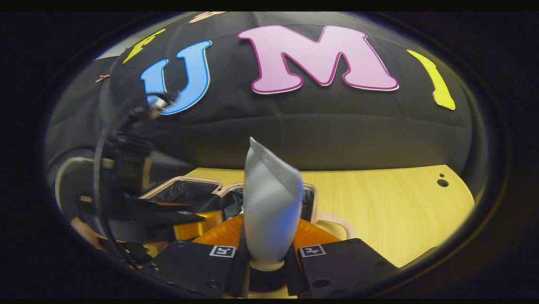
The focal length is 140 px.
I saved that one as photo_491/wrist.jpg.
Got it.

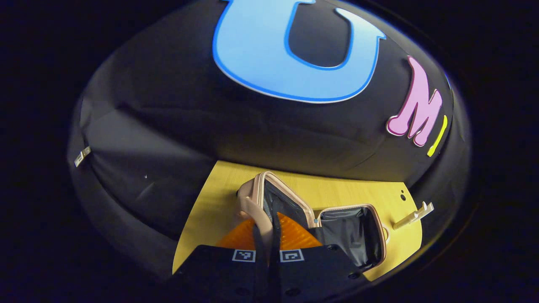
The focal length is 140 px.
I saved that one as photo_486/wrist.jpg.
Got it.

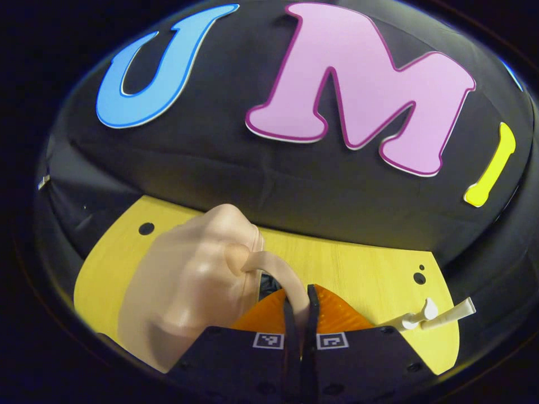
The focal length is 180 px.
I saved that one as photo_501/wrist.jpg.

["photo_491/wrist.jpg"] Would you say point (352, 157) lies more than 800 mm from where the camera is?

no

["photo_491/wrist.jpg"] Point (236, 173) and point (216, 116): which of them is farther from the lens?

point (236, 173)

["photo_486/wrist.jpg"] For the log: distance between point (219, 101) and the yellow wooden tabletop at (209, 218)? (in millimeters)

347

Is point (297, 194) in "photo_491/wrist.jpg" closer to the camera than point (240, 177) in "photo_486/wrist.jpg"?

yes

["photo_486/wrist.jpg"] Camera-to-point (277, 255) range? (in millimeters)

61

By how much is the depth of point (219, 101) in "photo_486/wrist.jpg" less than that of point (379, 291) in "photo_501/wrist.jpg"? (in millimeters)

149

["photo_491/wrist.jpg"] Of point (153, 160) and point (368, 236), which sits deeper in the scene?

point (153, 160)

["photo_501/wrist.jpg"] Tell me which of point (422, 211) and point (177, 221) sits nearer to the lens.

point (422, 211)

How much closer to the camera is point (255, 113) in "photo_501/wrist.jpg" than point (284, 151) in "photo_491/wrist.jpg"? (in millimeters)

191

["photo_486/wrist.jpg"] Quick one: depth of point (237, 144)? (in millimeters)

356

